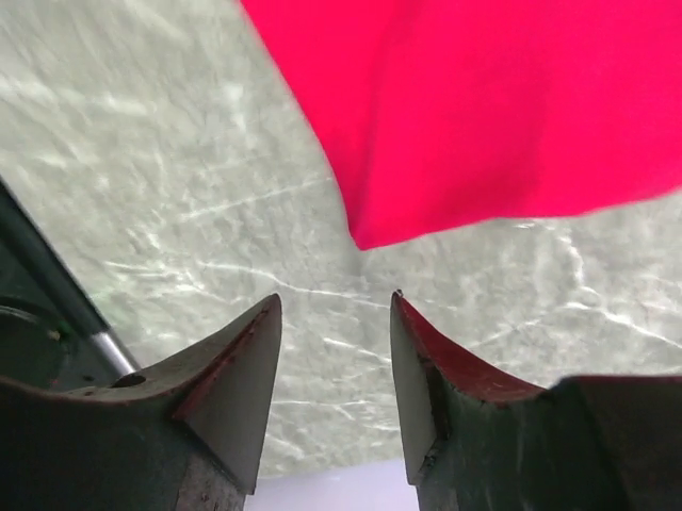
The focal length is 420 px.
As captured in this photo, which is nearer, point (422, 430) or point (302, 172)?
point (422, 430)

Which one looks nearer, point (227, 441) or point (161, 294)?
point (227, 441)

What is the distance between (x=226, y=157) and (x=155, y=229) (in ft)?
0.210

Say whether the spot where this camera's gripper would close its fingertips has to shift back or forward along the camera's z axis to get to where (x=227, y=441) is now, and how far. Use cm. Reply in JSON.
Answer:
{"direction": "back", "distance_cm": 6.5}

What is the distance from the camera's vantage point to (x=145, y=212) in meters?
0.233

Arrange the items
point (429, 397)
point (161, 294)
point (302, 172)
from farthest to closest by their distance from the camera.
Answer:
point (161, 294) > point (302, 172) > point (429, 397)

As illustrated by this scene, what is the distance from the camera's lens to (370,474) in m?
0.434

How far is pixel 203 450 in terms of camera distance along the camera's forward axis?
72 millimetres

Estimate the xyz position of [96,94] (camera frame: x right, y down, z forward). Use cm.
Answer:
(-11.9, -7.5, 19.4)

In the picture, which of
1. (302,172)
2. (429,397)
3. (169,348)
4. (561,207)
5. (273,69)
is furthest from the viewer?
(169,348)

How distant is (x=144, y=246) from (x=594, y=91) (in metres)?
0.259

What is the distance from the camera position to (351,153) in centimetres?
22.0

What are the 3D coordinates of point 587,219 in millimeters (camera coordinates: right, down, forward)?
(148, -21, 258)

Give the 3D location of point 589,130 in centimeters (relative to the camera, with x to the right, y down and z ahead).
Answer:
(12.7, -6.5, 22.0)

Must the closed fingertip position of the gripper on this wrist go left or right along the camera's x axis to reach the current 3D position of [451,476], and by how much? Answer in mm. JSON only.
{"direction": "right", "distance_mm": 22}

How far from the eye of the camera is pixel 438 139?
218 millimetres

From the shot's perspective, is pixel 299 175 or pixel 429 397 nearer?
pixel 429 397

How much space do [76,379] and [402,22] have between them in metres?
0.309

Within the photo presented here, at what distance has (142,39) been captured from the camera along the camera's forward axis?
18.2cm

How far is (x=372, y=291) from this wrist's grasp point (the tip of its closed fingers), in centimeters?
13.2

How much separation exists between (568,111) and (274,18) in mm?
151

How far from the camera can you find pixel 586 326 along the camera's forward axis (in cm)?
31.8

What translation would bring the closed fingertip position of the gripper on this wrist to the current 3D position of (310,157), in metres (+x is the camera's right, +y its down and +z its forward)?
(-0.015, -0.069, 0.071)

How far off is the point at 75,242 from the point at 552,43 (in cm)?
27.4

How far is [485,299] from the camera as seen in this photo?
0.959ft

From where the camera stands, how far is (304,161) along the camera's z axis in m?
0.222

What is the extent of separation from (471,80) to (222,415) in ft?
0.613
